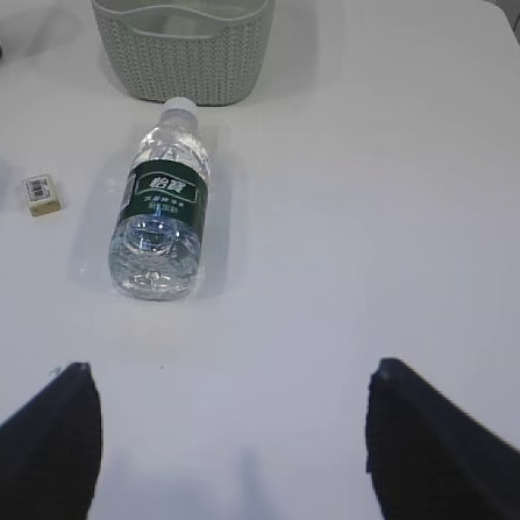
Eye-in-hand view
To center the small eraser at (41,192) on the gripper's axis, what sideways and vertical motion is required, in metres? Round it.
The gripper should go 0.14 metres to the left and 0.06 metres down.
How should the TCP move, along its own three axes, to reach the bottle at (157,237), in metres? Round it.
The TCP reaches the bottle at (157,237) after a tool-frame translation of 0.04 metres to the left, 0.07 metres down and 0.24 metres forward.
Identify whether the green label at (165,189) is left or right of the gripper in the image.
My answer: left.
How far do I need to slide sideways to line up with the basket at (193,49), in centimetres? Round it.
Just about 2 centimetres to the left.
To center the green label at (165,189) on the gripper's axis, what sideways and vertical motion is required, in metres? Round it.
To line the gripper up with the green label at (165,189) in its own frame, it should move 0.04 metres to the left and 0.04 metres down.
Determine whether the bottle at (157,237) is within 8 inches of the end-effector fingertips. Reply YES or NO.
NO
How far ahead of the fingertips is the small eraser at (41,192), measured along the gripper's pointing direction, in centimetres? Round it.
The small eraser at (41,192) is 33 centimetres ahead.
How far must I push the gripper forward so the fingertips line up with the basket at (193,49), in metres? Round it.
Something like 0.40 metres.
